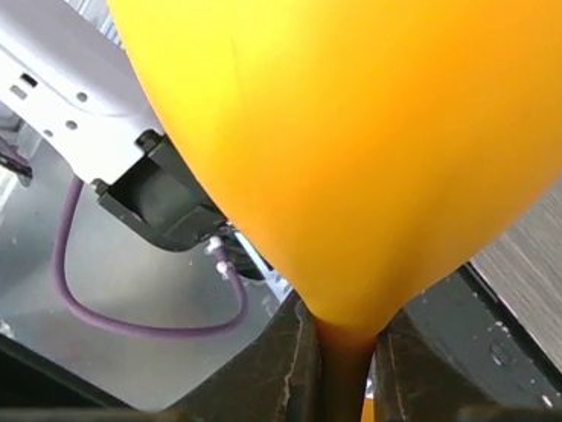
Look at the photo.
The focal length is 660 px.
- The bowl at (x=399, y=61) is how far from the camera, in meters?
- around 0.076 metres
- depth check: the spot at pixel (x=198, y=349) vs the spot at pixel (x=428, y=302), which is farther
- the spot at pixel (x=198, y=349)
- How far from the camera would you say the spot at pixel (x=491, y=363) is, in meters?
- around 0.400 metres
